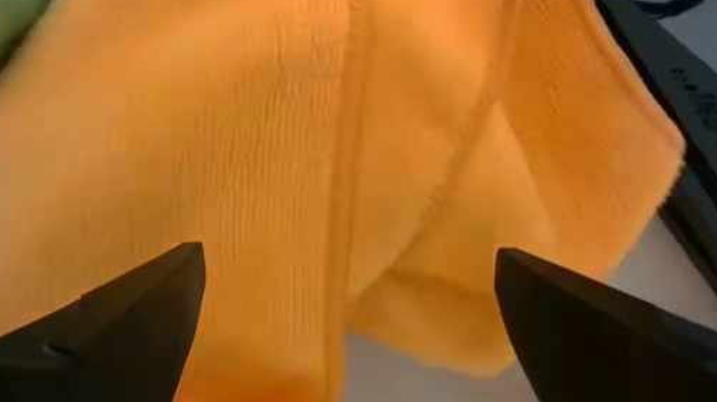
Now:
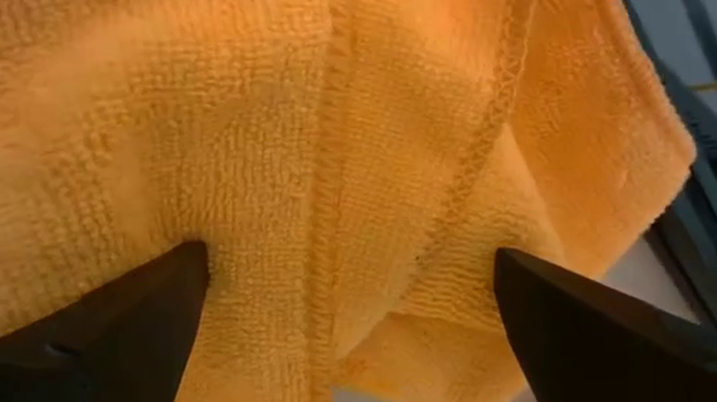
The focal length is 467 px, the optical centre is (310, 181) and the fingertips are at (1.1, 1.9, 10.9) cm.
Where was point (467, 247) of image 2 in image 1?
[464, 215]
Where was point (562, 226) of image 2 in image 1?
[558, 204]
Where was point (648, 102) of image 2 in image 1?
[633, 97]
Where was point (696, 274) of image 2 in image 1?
out of view
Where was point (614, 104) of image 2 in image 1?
[602, 97]
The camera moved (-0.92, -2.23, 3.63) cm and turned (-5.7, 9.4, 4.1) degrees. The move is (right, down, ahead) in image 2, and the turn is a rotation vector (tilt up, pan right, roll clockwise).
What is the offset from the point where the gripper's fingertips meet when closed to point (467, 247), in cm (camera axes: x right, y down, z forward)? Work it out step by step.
Same point in image 1: (464, 215)
Lens distortion: small
Corrected for the turn = (464, 215) rotated by (5.7, -9.4, -4.1) degrees = (383, 160)
Shift in y = 160 - 247 = -87 px
Pixels from centre = 160 - 181 = -21 px
Depth = (focal length * move down - pixels from centre * move ahead) / shift = (467 * (-2.23) - (-21) * 3.63) / (-87) = (-1041.41 - (-76.23)) / (-87) = -965.18 / (-87) = 11.1 cm
Right of the camera = (x - centre x) * depth / focal length = (467 - 310) * 11.1 / 467 = 3.7 cm
Down from the camera = (y - centre y) * depth / focal length = (247 - 181) * 11.1 / 467 = 1.6 cm
From the fingertips = (right, down, depth) - fingertips = (3.7, 1.6, 11.1) - (1.1, 1.9, 10.9) = (2.6, -0.3, 0.2) cm
If I closed now, would that point be between the fingertips? maybe
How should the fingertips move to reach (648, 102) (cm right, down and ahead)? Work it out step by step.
Same point in image 1: (633, 97)
Lens distortion: small
Corrected for the turn = (633, 97) rotated by (5.7, -9.4, -4.1) degrees = (529, 39)
Shift in x = 529 - 648 = -119 px
Pixels from centre = 529 - 310 = 219 px
Depth = (focal length * move right - pixels from centre * move ahead) / shift = (467 * (-0.92) - 219 * 3.63) / (-119) = (-429.64 - 794.97) / (-119) = -1224.61 / (-119) = 10.3 cm
Right of the camera: about 7.6 cm
Down from the camera: about -1.8 cm
From the fingertips = (right, down, depth) - fingertips = (7.6, -1.8, 10.3) - (1.1, 1.9, 10.9) = (6.5, -3.7, -0.6) cm
If I closed now, would that point be between the fingertips? no
